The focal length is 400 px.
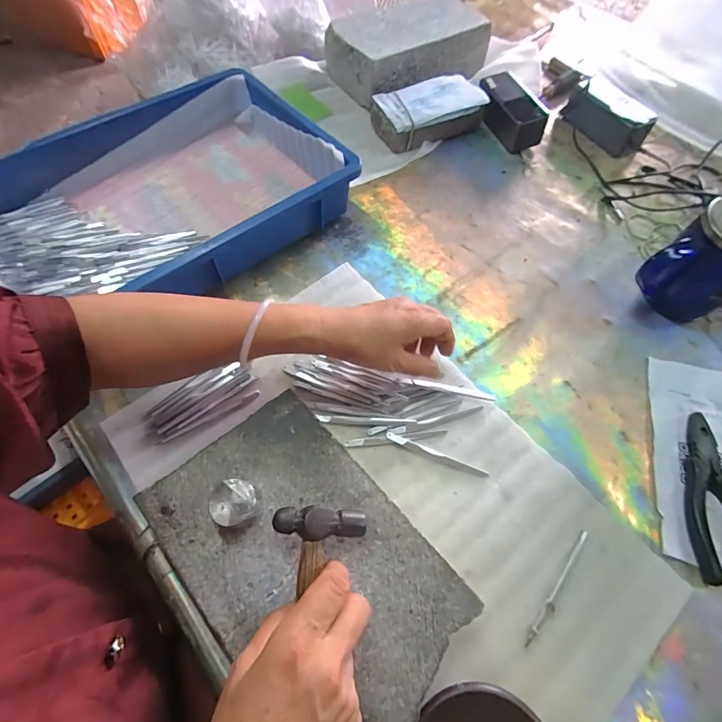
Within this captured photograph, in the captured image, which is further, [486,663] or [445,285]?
[445,285]

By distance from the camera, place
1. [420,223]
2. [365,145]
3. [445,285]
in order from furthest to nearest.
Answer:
[365,145]
[420,223]
[445,285]

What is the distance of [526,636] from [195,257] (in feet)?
1.508

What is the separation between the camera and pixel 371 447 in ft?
1.293

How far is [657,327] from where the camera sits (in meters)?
0.475

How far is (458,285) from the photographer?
1.628 feet

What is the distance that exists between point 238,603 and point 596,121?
78.4 centimetres

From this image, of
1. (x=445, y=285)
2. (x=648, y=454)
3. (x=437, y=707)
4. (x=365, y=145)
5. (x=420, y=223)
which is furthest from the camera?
(x=365, y=145)

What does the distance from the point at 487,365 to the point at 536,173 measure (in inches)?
13.92

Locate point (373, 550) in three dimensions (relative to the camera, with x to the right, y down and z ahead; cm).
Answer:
(1.0, 14.3, 30.1)

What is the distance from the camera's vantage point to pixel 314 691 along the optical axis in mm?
210

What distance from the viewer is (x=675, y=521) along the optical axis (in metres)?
0.368

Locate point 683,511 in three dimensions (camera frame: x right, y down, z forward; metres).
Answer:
(0.301, 0.140, 0.373)

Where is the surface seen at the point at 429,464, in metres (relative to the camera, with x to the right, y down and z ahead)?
(0.066, 0.100, 0.388)

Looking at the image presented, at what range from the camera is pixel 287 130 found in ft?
1.827

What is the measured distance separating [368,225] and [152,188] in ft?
1.012

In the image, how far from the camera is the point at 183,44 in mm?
962

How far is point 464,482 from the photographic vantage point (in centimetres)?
38.0

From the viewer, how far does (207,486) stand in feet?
1.055

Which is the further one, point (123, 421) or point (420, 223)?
point (420, 223)

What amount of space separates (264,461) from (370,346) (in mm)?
130

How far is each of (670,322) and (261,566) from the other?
518mm

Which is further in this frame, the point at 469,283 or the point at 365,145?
the point at 365,145
